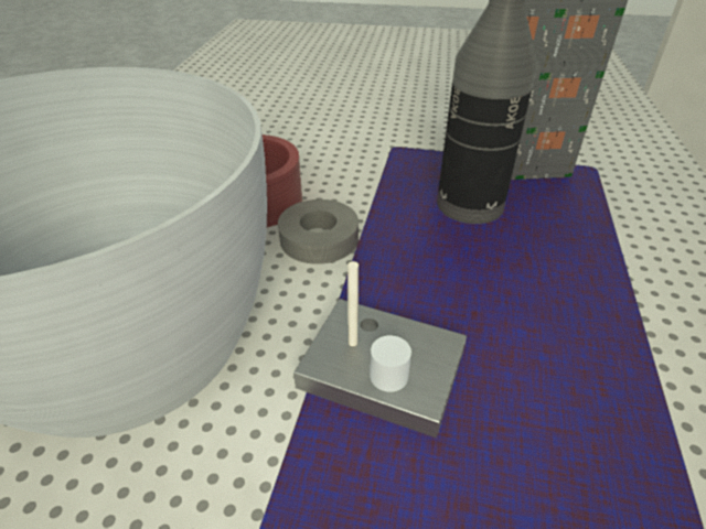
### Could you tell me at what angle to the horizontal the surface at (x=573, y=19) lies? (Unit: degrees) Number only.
90

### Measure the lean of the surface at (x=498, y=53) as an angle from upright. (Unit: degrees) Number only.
26

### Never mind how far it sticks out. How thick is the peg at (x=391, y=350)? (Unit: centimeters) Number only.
2.4

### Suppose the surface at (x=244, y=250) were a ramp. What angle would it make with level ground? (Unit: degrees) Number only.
84

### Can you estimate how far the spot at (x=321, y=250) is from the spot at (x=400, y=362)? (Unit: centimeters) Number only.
14.7

